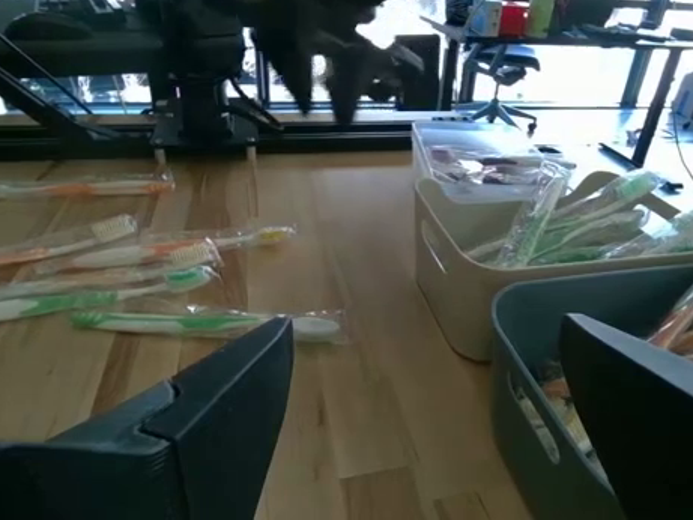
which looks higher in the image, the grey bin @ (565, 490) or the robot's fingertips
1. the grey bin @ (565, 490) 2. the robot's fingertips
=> 2.
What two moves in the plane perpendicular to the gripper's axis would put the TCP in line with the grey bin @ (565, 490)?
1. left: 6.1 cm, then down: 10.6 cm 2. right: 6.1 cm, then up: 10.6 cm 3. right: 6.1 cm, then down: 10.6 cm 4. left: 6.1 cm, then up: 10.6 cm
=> 3.
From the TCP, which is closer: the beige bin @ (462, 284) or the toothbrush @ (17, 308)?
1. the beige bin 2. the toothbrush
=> 1.
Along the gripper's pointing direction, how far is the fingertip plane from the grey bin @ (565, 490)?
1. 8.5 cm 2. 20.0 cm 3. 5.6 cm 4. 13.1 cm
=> 3.
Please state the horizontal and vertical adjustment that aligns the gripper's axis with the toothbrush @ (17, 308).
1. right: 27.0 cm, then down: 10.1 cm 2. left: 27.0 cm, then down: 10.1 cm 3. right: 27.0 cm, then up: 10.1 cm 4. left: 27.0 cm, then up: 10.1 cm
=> 2.
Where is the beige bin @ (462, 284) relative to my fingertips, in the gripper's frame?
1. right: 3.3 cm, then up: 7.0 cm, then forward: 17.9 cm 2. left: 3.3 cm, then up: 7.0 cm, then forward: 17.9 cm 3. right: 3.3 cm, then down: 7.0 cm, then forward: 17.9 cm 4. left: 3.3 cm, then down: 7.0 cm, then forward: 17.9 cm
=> 3.
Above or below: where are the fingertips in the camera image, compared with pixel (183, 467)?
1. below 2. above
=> 2.
